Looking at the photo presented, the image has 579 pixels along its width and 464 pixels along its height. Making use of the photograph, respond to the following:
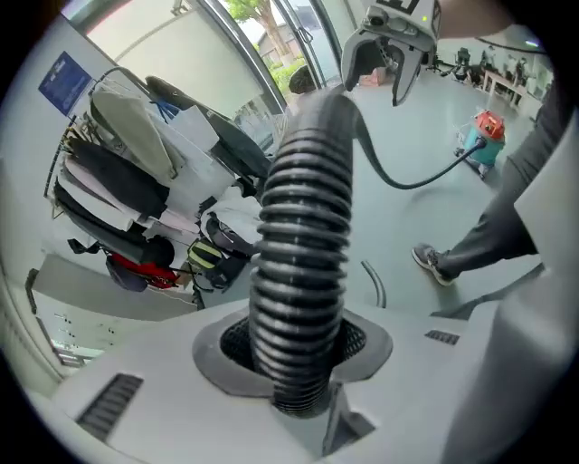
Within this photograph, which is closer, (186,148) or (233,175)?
(186,148)

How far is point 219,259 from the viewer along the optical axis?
3.060 ft

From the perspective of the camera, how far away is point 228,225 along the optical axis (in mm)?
806

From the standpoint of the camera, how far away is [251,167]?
106.1 centimetres

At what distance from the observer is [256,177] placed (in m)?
1.218

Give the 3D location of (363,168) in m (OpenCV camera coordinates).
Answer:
(0.588, -0.490, 0.969)

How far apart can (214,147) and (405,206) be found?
4.390 feet

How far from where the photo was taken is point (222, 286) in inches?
40.97

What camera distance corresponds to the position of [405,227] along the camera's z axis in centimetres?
68.7

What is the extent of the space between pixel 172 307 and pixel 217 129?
1808 mm

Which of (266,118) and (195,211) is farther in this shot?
(266,118)

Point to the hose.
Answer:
(303, 273)

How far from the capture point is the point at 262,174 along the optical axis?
3.898 ft

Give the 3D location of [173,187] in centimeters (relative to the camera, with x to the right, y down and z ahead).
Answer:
(-95.4, -34.4, 89.2)

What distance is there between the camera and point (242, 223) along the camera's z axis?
862 mm

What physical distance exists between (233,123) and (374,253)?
1246 mm

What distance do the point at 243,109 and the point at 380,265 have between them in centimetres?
192.5

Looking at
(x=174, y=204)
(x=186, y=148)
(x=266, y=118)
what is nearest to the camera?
(x=186, y=148)
